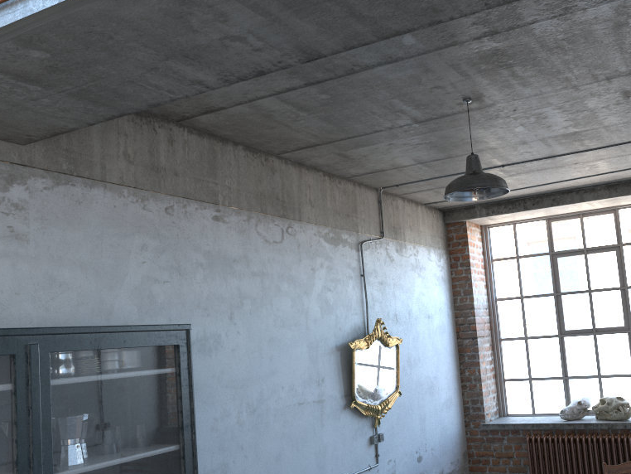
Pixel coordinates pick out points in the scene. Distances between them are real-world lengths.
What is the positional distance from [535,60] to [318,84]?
1478mm

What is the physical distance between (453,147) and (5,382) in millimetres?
4842

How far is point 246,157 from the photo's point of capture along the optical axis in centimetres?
650

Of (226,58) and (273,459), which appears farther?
(273,459)

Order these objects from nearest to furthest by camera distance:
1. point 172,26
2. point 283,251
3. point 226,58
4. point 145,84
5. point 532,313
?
point 172,26, point 226,58, point 145,84, point 283,251, point 532,313

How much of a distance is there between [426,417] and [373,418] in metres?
1.48

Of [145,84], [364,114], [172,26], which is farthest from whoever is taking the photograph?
[364,114]

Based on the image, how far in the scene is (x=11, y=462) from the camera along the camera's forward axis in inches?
136

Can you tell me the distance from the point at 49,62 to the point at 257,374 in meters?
3.57

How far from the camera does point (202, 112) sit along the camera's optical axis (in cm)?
556

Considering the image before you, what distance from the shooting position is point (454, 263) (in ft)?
34.8

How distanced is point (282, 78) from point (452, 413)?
21.1 ft

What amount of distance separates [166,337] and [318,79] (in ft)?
6.59

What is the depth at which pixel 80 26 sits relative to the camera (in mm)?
2937

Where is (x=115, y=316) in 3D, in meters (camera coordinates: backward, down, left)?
(-4.91, 0.53, 1.33)

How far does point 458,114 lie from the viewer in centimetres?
608

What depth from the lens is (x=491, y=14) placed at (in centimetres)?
421

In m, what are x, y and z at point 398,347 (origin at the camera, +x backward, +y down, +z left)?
(-8.45, 1.28, -0.96)

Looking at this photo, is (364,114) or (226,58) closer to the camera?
(226,58)

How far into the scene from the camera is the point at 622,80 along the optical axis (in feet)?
18.1

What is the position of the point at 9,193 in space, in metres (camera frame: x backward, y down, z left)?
(-4.33, -0.25, 1.79)

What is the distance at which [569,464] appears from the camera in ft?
30.7

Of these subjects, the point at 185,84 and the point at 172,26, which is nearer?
the point at 172,26
